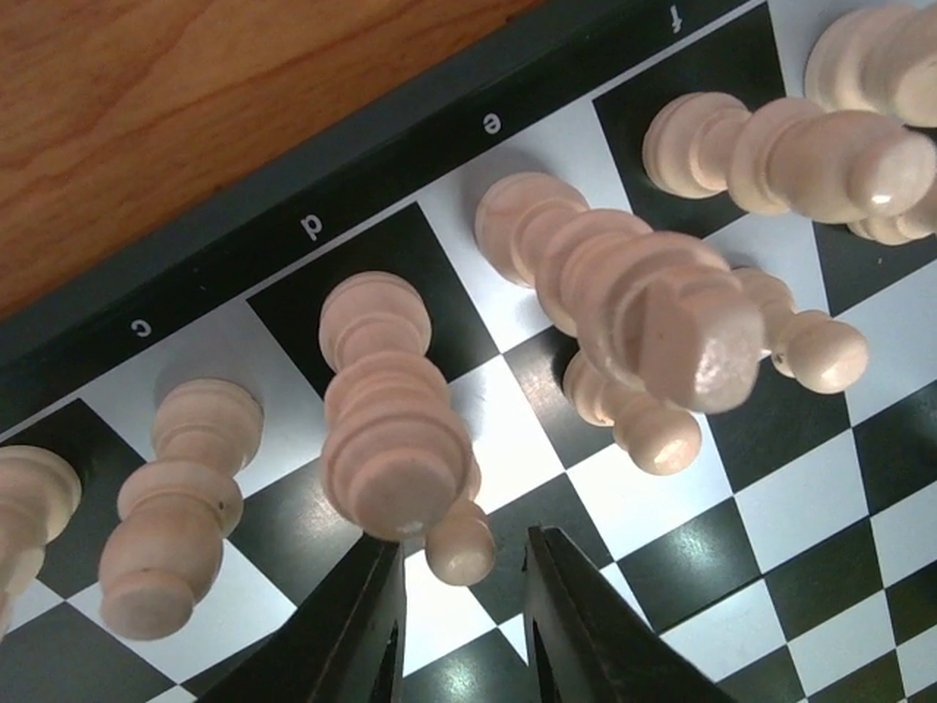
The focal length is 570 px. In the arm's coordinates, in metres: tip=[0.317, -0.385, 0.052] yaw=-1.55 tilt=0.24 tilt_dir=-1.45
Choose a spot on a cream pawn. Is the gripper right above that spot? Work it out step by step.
Cream pawn: at (464, 544)
Spot straight below the gripper: (442, 485)
Gap right in the picture ≈ -0.004 m
Gap up in the picture ≈ 0.016 m (as if seen from straight overhead; perspective puts the point's pixel below the landing spot)
Picture right, in the arm's axes = (cos(yaw), sin(yaw)) = (cos(-1.55), sin(-1.55)) = (0.021, -1.000)
Picture up, in the arm's axes = (-sin(yaw), cos(yaw)) = (1.000, 0.021)
Move = gap right × picture right + gap up × picture up = -0.004 × (0.021, -1.000) + 0.016 × (1.000, 0.021) = (0.016, 0.004) m
Target = tip + move = (0.317, -0.385) + (0.016, 0.004) = (0.333, -0.381) m
Length of the move = √(0.016² + 0.004²) = 0.016 m
Lined up (within 0.02 m)? 0.016 < 0.02, so yes
